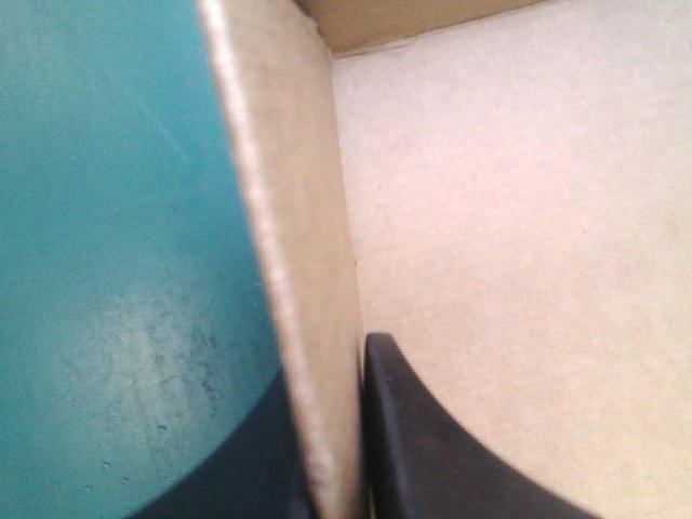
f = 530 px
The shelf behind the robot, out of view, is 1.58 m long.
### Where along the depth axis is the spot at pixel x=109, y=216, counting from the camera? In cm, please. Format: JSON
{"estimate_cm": 22.5}

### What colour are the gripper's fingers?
Dark grey or black

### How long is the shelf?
1.58 m

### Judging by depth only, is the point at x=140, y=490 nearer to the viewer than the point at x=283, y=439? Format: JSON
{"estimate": false}

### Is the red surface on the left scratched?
The surface on the left has scuffs and marks, but it's teal, not red.

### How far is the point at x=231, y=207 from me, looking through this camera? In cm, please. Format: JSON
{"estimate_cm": 22.3}

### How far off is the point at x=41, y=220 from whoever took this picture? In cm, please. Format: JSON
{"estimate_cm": 22.7}

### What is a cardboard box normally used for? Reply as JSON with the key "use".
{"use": "storing or carrying things"}

